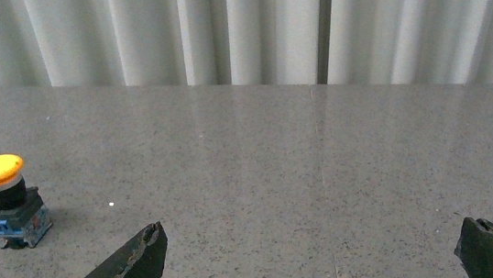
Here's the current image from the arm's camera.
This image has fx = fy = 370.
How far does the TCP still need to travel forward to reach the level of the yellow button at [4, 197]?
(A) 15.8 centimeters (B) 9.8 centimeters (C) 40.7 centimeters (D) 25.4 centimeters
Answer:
(A)
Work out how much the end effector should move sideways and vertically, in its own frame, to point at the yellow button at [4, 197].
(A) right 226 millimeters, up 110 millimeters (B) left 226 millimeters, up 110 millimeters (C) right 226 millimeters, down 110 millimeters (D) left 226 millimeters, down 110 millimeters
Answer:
(D)
